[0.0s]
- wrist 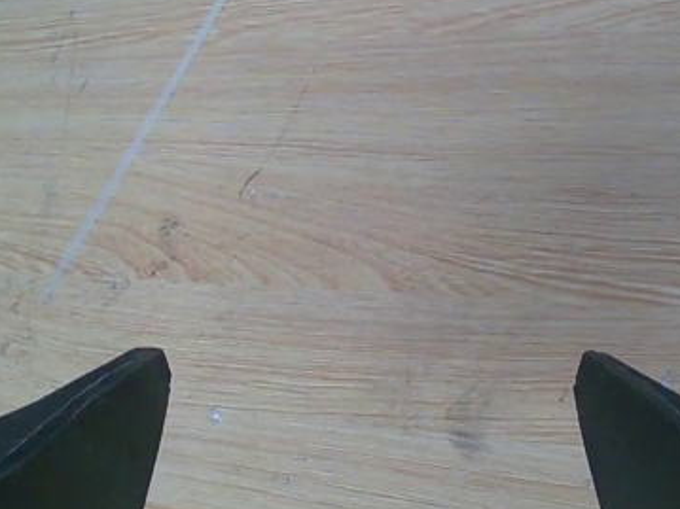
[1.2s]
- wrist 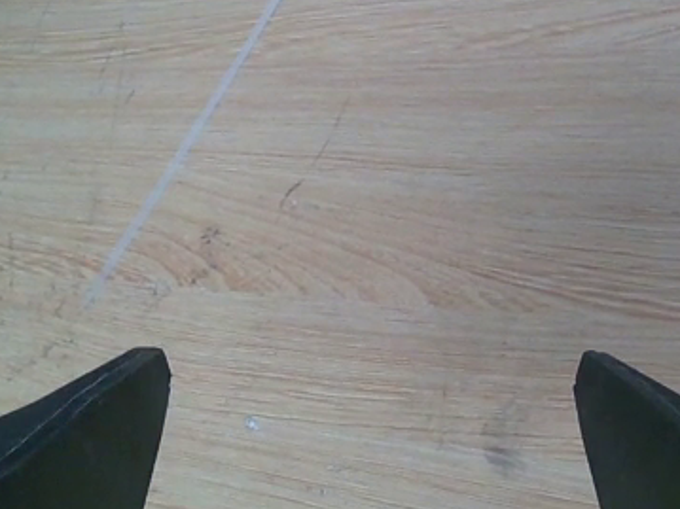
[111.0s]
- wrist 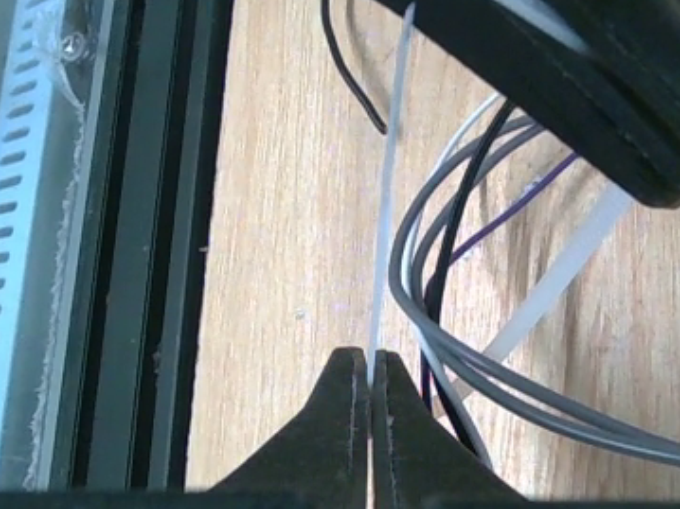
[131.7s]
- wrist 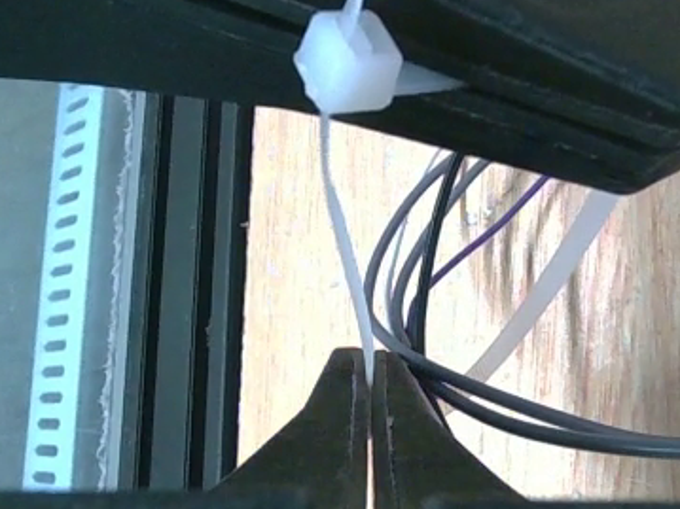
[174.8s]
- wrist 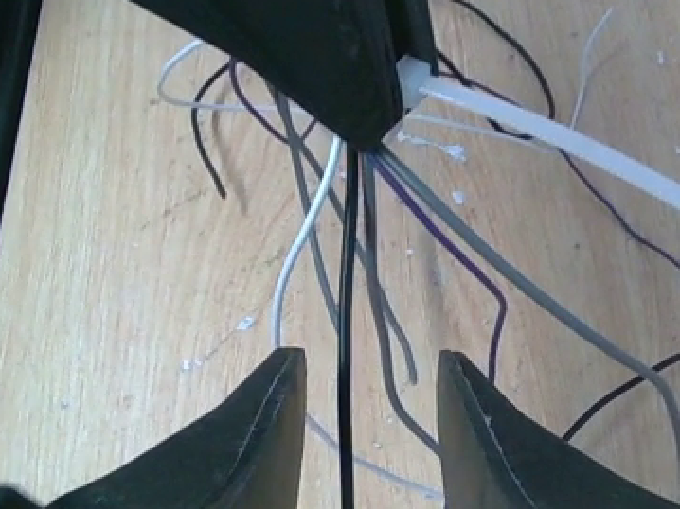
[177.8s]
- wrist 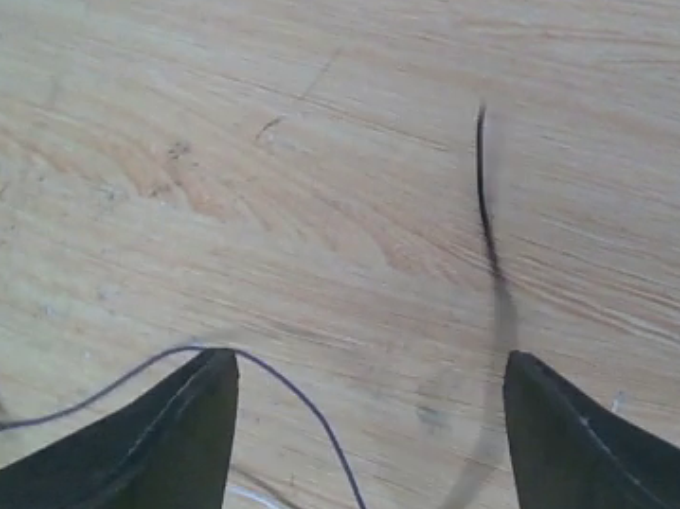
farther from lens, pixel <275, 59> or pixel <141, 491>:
pixel <275, 59>
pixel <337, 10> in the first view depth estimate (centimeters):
35.5
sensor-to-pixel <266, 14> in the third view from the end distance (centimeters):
7.4
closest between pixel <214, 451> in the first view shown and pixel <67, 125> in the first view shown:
pixel <214, 451> in the first view shown
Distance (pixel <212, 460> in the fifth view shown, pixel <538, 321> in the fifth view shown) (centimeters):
23.1
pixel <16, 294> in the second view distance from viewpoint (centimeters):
37.5
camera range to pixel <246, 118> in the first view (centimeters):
35.0
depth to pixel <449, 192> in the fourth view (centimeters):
20.4
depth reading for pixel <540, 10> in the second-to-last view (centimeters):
37.0
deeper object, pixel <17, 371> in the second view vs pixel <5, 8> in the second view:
pixel <5, 8> in the second view
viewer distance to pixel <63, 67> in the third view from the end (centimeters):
8.6
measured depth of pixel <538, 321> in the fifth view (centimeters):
29.8
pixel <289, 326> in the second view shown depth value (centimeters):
31.6
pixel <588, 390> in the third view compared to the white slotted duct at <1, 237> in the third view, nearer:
pixel <588, 390> in the third view
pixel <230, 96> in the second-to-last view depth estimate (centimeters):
36.6
